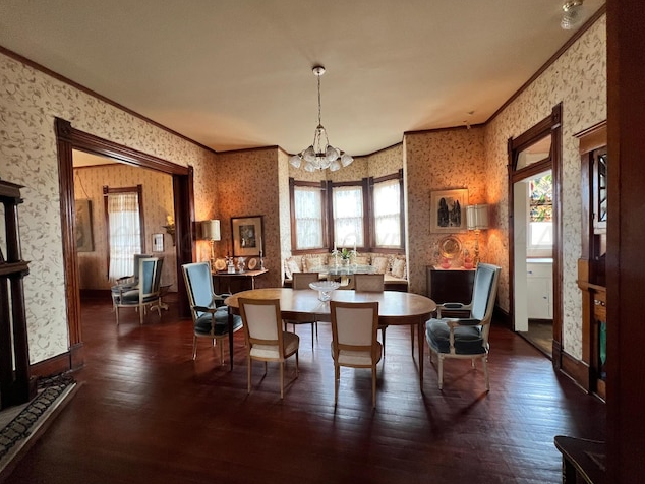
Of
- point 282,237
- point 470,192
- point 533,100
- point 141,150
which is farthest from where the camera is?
point 282,237

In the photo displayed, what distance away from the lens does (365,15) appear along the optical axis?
7.44ft

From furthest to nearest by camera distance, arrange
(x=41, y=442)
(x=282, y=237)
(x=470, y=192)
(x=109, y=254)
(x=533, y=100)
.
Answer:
(x=109, y=254) > (x=282, y=237) > (x=470, y=192) > (x=533, y=100) > (x=41, y=442)

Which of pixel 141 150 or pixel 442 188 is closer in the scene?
pixel 141 150

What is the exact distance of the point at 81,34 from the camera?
2.39 m

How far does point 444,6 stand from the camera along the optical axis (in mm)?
2193

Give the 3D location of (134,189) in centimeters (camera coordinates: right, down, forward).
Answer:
(-423, -118, 669)

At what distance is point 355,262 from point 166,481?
496 centimetres

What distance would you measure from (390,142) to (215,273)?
13.3 ft

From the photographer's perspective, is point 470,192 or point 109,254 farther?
point 109,254

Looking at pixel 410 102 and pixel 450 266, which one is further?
pixel 450 266

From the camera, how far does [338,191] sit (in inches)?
260

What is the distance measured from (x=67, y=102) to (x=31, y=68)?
1.25 ft

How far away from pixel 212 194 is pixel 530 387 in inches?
214

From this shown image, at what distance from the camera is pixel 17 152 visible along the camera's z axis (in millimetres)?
2690

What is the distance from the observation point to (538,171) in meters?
3.41

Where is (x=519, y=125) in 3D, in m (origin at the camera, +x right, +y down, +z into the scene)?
(2.44, -1.44, 3.68)

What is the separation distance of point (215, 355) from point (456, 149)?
15.2 feet

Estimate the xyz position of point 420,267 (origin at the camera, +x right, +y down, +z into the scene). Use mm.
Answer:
(1658, 437, 5028)

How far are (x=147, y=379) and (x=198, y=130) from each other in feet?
11.7

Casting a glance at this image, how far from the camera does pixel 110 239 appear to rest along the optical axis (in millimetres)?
6807

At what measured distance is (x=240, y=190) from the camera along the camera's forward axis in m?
5.75

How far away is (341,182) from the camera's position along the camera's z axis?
21.5 feet
